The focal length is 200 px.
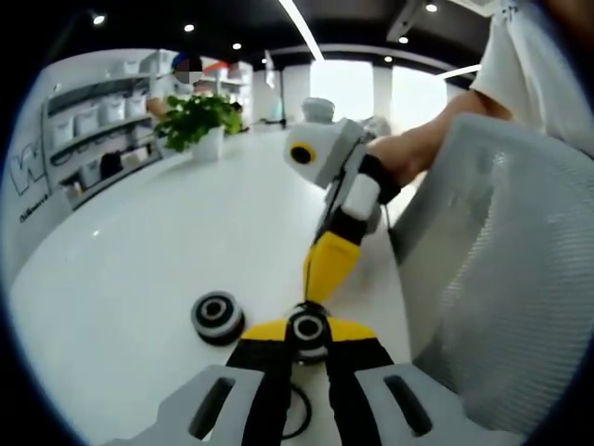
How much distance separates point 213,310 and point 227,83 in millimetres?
4155

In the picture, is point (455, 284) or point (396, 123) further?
point (396, 123)

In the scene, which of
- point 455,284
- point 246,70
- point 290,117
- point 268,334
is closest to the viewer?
point 268,334

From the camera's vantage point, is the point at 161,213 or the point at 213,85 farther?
the point at 213,85

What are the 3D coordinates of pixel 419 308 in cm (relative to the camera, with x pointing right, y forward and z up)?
(11.2, 15.5, -7.8)

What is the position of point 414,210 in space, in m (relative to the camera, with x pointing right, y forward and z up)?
(0.141, 0.220, 0.022)

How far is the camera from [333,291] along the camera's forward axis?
0.554 feet

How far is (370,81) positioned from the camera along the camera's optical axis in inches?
147.01

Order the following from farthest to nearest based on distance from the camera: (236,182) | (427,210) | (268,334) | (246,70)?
(246,70), (236,182), (427,210), (268,334)

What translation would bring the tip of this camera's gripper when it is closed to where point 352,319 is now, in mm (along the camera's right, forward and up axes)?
(36, 26, -14)

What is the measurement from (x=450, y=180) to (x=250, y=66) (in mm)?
5567

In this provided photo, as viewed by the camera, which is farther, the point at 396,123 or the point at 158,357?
the point at 396,123

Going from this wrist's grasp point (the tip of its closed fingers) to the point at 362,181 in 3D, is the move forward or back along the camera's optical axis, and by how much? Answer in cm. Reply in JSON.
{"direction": "forward", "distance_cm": 2.0}

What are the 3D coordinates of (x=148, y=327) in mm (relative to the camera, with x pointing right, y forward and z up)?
(-141, 122, -91)

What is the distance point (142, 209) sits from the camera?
34.1 cm

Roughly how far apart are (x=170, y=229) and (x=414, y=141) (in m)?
0.37

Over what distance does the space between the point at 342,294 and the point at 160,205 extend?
0.41 meters

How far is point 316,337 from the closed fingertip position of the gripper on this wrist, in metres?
0.01

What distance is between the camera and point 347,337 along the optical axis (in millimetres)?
84

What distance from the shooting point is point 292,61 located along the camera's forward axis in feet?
12.71

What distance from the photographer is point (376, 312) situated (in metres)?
0.14

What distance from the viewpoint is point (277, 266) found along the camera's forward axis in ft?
0.65

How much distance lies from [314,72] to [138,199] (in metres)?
5.33

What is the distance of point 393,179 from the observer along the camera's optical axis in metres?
0.20

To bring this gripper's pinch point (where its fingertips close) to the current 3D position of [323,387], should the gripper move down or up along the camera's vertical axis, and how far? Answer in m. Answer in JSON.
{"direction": "down", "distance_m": 0.045}

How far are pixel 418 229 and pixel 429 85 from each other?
222.66 inches

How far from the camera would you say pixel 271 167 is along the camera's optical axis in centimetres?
51.9
